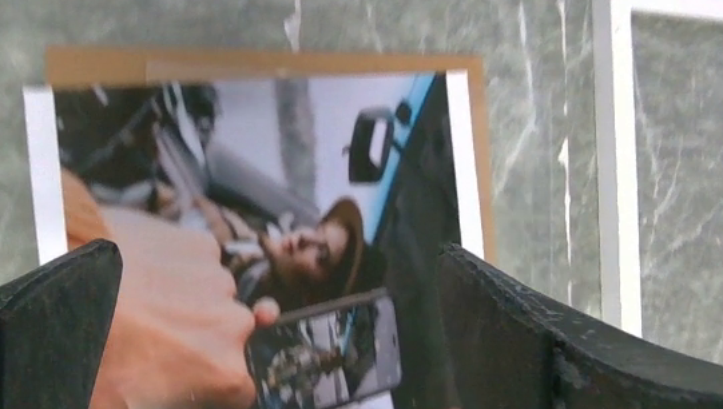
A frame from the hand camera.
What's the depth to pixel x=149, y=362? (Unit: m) Estimated at 0.346 m.
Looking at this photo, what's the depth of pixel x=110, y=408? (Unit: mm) Close to 337 mm.
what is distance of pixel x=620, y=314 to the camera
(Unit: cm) It's roughly 49.3 cm from the lens.
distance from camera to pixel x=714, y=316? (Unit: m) About 0.538 m.
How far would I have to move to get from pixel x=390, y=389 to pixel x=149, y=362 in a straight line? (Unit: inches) Straight line: 6.5 in.
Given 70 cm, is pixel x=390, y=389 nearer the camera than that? Yes.
